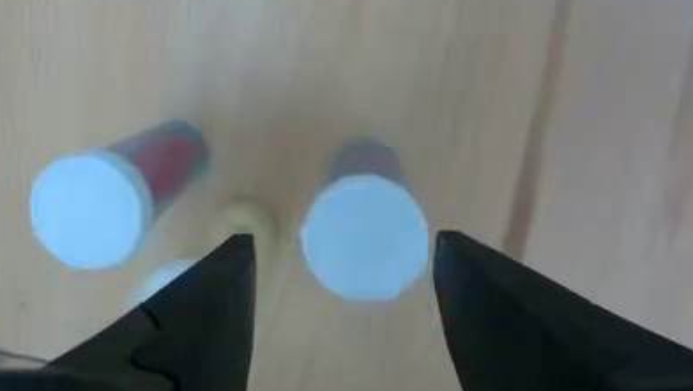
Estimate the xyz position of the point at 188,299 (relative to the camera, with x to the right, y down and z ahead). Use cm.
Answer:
(-2.1, 1.4, 7.5)

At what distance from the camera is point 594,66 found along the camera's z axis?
21.5cm

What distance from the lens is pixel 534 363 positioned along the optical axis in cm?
7.3

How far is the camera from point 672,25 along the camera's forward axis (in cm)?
21.0

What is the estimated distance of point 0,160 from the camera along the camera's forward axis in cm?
18.2

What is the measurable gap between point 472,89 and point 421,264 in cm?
7.1

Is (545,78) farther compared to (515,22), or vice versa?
(545,78)

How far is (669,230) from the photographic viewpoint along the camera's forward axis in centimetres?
23.1

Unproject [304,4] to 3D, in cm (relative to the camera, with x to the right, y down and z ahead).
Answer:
(-1.3, -5.7, 16.7)

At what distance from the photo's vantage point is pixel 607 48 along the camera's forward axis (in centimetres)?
21.3

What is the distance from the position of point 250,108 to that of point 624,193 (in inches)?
5.78

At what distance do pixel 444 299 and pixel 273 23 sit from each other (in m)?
0.10

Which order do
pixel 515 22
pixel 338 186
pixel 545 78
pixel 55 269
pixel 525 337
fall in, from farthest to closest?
pixel 545 78
pixel 55 269
pixel 515 22
pixel 338 186
pixel 525 337

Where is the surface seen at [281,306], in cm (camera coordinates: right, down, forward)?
(-2.2, 3.7, 19.4)

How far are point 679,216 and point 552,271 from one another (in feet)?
0.17

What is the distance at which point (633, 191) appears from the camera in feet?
0.74

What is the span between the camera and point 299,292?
19.3cm

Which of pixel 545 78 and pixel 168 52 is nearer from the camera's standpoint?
pixel 168 52

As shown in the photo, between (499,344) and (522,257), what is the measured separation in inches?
6.35

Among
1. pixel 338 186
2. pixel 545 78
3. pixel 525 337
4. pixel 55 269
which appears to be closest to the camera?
pixel 525 337

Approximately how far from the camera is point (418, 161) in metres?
0.18

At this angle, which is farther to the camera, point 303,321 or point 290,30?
point 303,321
